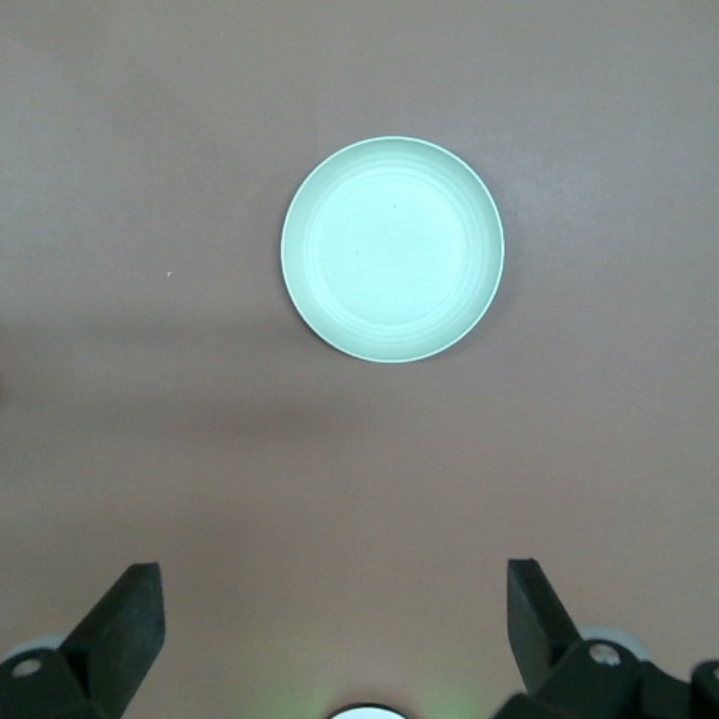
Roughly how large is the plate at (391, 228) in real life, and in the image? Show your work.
True size ~ 22.6 cm
Edge pixels: (392, 136), (392, 361)
Apparent size = 361 - 136 = 225 px
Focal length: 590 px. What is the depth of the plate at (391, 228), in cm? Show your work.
Depth = focal length * true size / apparent size = 590 * 22.6 / 225 = 59.3 cm
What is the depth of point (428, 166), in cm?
58.7
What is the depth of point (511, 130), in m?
0.58
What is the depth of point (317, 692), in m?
0.70
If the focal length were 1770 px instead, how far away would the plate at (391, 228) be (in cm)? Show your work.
Depth = focal length * true size / apparent size = 1770 * 22.6 / 225 = 177.8 cm
